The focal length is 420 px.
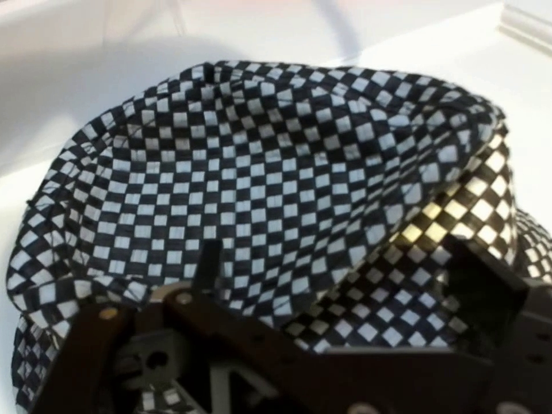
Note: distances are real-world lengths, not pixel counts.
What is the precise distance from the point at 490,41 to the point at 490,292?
0.362m

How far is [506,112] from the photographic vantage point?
344 millimetres

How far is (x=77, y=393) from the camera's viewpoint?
8.0cm

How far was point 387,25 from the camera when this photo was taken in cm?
43.4

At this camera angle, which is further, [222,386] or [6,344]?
[6,344]

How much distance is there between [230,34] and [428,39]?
0.230 metres

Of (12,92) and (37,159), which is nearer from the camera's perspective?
(37,159)

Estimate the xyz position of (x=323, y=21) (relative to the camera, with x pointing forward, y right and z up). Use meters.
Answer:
(0.473, 0.052, 0.206)

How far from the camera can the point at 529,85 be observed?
360 mm

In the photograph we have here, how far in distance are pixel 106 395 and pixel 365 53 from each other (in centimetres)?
39.4

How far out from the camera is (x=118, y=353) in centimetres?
9.7

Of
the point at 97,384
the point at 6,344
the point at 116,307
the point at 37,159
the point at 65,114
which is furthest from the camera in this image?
the point at 65,114

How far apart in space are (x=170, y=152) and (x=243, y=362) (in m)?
0.225

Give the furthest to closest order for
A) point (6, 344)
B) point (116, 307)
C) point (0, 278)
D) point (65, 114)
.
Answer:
point (65, 114), point (0, 278), point (6, 344), point (116, 307)

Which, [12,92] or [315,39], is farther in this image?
[12,92]

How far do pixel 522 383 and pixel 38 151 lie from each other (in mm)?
438

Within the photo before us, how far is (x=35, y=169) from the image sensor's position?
38.2 centimetres

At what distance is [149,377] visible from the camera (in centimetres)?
11.3

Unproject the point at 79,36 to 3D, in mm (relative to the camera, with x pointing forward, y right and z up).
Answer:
(641, -304, 264)

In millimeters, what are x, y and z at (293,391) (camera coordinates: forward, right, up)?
(75, 3, -33)

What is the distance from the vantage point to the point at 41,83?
535mm

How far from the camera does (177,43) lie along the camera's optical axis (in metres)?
0.531

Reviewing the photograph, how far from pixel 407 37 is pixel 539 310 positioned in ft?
1.184
